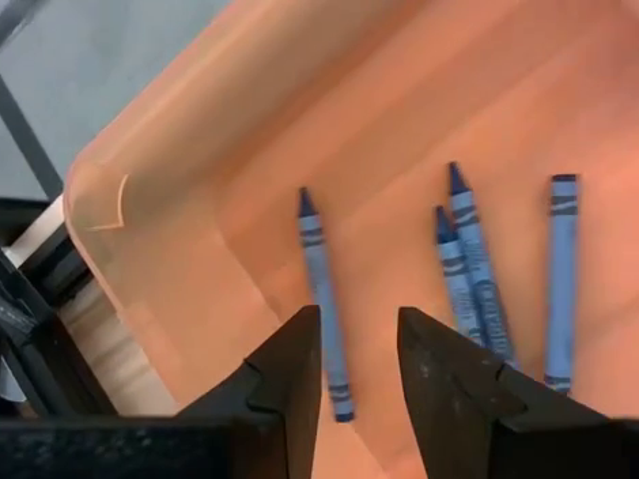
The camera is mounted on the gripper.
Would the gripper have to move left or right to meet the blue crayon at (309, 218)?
Left.
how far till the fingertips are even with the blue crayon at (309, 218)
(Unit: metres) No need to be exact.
0.07m.
